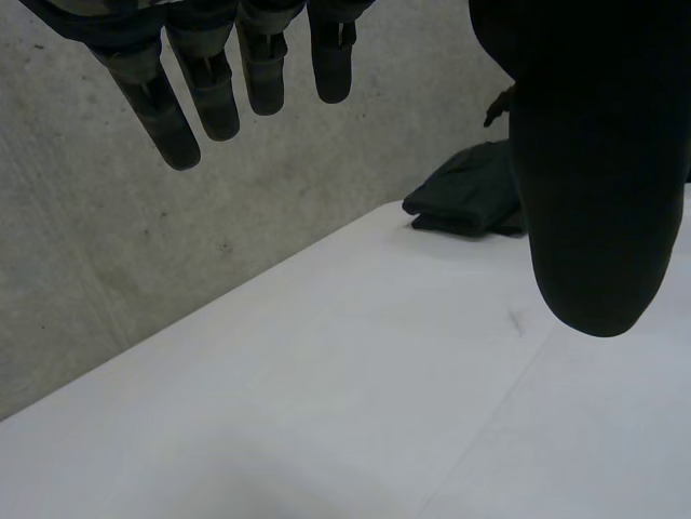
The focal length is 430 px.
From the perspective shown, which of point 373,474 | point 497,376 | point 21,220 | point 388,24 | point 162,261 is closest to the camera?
point 373,474

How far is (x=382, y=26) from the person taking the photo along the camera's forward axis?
986 mm

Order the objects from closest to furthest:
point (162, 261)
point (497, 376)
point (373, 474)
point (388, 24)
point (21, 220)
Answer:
point (373, 474) < point (497, 376) < point (21, 220) < point (162, 261) < point (388, 24)

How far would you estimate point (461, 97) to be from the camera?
4.016ft

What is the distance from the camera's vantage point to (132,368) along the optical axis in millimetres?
580

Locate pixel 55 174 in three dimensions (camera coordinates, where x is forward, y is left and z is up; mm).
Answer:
(572, 396, 121)

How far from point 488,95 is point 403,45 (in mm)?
421

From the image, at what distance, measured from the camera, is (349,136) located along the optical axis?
939 millimetres

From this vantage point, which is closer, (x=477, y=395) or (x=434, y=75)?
(x=477, y=395)

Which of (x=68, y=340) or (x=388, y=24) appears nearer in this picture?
(x=68, y=340)

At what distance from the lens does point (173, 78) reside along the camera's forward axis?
0.67m

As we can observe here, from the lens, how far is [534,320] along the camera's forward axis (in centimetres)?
41.8

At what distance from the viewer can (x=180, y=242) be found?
0.70 m

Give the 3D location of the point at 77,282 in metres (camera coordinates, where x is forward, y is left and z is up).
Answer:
(0.599, 0.384, -0.028)

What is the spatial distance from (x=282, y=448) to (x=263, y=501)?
5.0cm

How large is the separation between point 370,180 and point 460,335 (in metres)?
0.63

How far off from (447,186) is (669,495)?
0.56 meters

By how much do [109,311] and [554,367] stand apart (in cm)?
59.7

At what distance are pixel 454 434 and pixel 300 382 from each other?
0.17m

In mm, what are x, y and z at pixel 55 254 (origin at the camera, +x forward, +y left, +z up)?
(579, 401, 12)

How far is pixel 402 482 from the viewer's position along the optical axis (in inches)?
11.41

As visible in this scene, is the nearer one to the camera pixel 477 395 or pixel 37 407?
pixel 477 395

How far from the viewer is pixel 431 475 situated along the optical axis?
29.0cm
